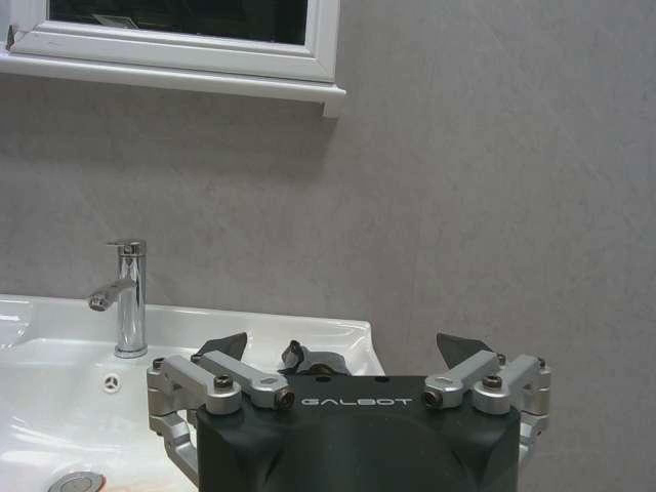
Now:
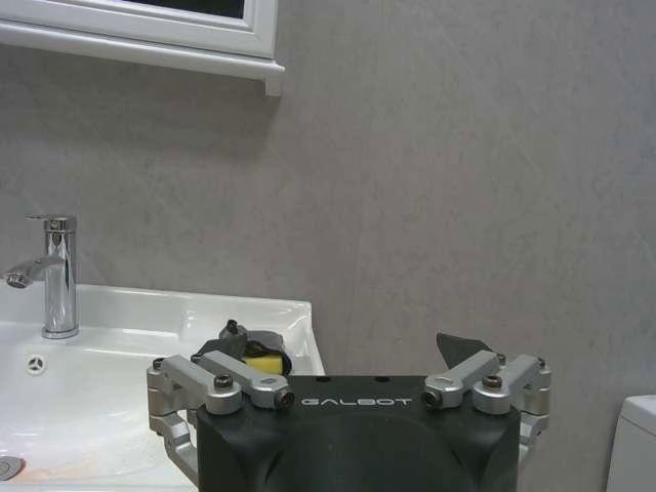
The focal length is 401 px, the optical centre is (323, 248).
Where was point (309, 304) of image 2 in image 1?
[368, 324]
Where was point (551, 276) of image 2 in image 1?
[622, 293]
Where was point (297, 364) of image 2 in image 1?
hidden
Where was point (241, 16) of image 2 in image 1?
[303, 43]
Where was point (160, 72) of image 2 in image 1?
[222, 99]
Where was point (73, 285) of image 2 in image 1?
[142, 306]
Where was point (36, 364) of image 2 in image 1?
[111, 382]
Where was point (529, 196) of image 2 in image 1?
[595, 210]
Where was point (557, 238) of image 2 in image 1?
[627, 253]
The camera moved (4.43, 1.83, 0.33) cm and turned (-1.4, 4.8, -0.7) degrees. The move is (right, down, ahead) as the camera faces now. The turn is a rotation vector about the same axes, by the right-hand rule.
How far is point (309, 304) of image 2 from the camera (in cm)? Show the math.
Same point in image 1: (368, 324)
Lens distortion: small
With the camera's turn undone = (368, 324) rotated by (1.4, -4.8, 0.7) degrees = (333, 314)
Parallax in x = 333 - 309 = 24 px
Pixels from centre = 333 - 323 = 10 px
Depth = (focal length * move right - pixels from centre * move ahead) / parallax = (401 * 4.43 - 10 * 0.33) / 24 = (1776.43 - 3.3) / 24 = 1773.13 / 24 = 73.9 cm
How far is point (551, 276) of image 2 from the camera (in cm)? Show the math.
Same point in image 1: (622, 293)
Lens distortion: small
With the camera's turn undone = (622, 293) rotated by (1.4, -4.8, 0.7) degrees = (572, 284)
Parallax in x = 572 - 551 = 21 px
Pixels from centre = 572 - 323 = 249 px
Depth = (focal length * move right - pixels from centre * move ahead) / parallax = (401 * 4.43 - 249 * 0.33) / 21 = (1776.43 - 82.17) / 21 = 1694.26 / 21 = 80.7 cm
